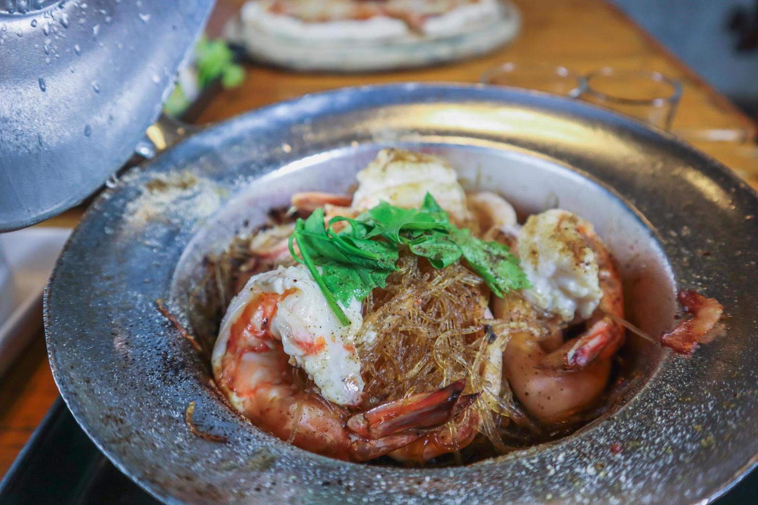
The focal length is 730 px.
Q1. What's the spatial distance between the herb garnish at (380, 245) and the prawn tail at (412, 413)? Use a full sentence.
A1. The actual distance between the herb garnish at (380, 245) and the prawn tail at (412, 413) is close to 0.067 meters.

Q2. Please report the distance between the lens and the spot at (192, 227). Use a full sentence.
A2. Along the camera's viewing axis, the spot at (192, 227) is 0.293 meters out.

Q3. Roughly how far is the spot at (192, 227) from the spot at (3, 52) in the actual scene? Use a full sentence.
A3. The spot at (3, 52) lies at a distance from the spot at (192, 227) of about 0.093 meters.

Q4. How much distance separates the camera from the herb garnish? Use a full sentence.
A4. Measured from the camera, the herb garnish is 0.263 meters away.

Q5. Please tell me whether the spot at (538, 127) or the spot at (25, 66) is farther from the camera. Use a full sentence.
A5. Comparing the spot at (25, 66) and the spot at (538, 127), the more distant object is the spot at (538, 127).

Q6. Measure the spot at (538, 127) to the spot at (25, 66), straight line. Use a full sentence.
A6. The segment joining the spot at (538, 127) and the spot at (25, 66) has a length of 0.216 meters.

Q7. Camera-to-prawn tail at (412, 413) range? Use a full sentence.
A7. The camera depth at the prawn tail at (412, 413) is 0.221 meters.

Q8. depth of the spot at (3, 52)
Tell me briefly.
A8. The spot at (3, 52) sits 0.233 meters from the camera.

